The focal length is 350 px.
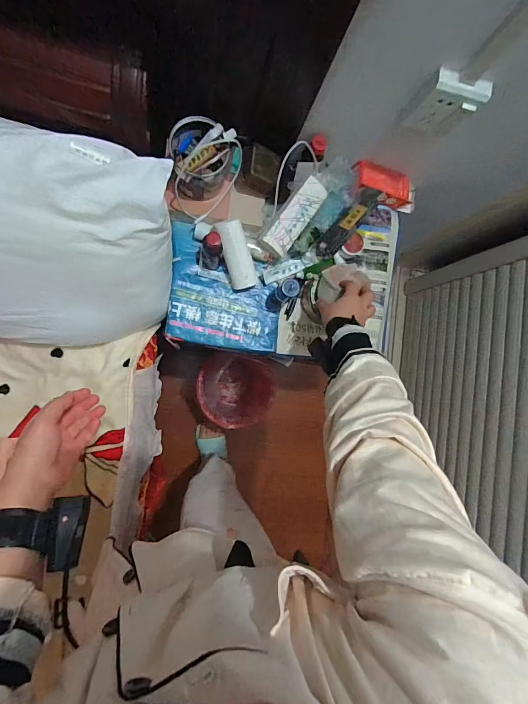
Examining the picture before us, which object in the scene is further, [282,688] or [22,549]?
[22,549]

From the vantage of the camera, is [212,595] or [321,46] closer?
[212,595]

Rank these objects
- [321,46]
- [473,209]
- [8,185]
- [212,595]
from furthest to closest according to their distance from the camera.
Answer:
[473,209]
[321,46]
[8,185]
[212,595]

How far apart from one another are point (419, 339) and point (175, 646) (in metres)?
1.127

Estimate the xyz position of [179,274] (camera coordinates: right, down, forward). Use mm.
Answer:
(-165, -153, 697)

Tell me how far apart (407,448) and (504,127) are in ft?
3.009

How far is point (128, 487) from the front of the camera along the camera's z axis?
0.782 meters

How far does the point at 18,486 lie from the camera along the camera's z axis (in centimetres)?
36.7

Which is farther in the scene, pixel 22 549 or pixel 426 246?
pixel 426 246

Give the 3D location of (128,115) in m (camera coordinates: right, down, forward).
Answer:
(-0.186, -0.325, 0.487)

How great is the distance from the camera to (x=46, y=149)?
0.460 meters

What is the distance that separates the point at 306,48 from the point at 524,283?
0.672m

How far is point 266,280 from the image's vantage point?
719mm

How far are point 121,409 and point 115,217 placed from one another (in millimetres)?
400

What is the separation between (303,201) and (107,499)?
721 mm

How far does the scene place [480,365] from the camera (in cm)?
92.5

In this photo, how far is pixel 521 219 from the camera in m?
0.849

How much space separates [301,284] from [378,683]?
0.646 m

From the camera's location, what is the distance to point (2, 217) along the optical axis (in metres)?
0.491

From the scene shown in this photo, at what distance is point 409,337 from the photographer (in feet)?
4.048

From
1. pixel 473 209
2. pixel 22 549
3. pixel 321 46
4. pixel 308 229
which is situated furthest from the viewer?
pixel 473 209

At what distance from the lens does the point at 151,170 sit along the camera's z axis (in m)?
0.506

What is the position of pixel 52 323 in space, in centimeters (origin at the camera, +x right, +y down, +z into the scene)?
(-38.6, -5.1, 64.8)
